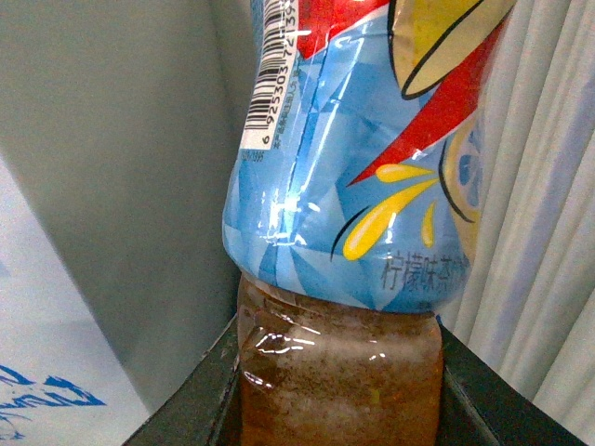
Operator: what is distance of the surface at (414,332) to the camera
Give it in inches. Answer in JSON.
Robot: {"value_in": 2.8}
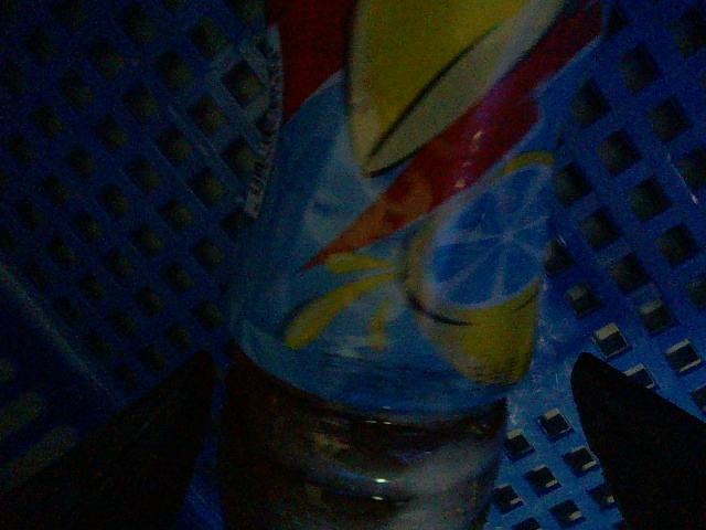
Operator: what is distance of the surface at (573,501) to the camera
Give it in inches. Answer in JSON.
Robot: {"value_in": 5.5}
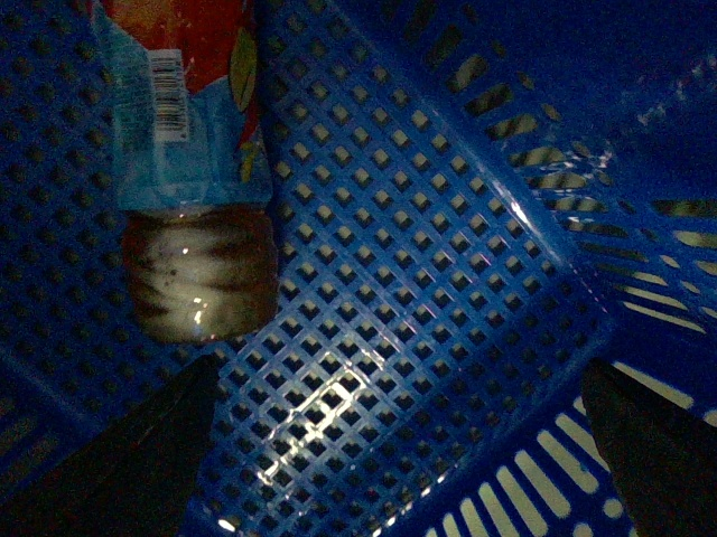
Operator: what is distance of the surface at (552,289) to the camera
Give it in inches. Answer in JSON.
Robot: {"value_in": 9.4}
